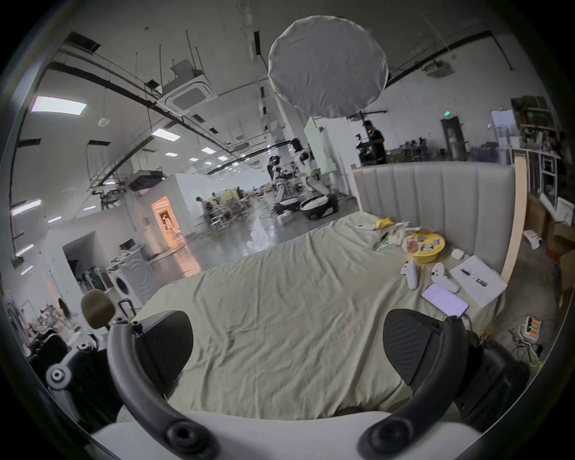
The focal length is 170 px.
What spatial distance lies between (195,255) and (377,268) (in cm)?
457.1

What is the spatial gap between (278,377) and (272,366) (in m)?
0.046

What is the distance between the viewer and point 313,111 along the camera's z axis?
1144mm

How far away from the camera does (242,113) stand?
6646mm

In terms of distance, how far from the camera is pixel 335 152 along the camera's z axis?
3534 millimetres

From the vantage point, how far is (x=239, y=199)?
22.009 feet

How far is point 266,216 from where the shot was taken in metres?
5.210

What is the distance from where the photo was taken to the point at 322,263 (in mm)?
831

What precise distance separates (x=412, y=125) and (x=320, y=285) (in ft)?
27.733

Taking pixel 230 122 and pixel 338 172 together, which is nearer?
pixel 338 172

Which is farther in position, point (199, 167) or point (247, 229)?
point (199, 167)

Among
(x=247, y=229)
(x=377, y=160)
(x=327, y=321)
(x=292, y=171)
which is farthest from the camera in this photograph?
(x=247, y=229)

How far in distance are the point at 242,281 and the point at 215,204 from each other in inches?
239.77

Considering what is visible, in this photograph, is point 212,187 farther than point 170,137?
Yes

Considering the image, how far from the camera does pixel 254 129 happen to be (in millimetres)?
7043

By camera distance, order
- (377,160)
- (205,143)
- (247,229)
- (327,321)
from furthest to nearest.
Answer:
(205,143) → (247,229) → (377,160) → (327,321)

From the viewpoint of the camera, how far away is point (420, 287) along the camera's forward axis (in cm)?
44.2

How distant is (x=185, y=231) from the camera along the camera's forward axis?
6615 millimetres

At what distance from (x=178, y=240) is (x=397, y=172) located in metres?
7.820

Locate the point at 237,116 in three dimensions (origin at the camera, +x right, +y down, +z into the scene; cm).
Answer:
(-237.8, -539.7, 672.7)

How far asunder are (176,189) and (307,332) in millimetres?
7780

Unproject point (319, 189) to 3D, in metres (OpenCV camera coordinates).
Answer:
(0.603, -0.775, 3.117)

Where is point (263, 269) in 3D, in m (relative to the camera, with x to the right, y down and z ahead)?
(-0.146, 0.233, 0.992)
